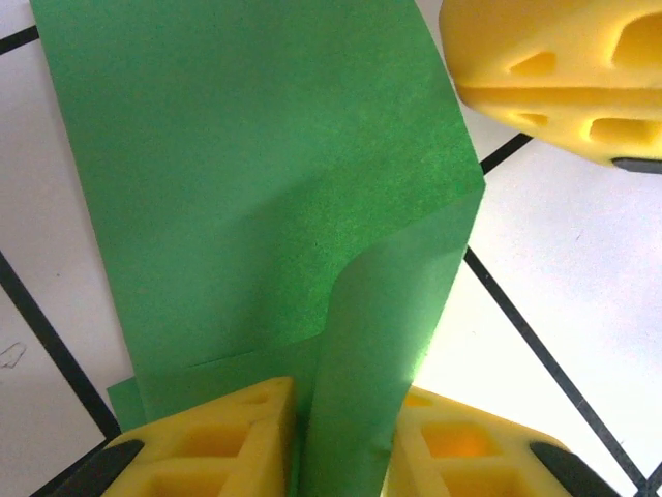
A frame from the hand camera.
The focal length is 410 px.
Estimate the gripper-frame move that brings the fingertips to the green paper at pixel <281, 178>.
left by 14 millimetres, up by 40 millimetres and forward by 39 millimetres

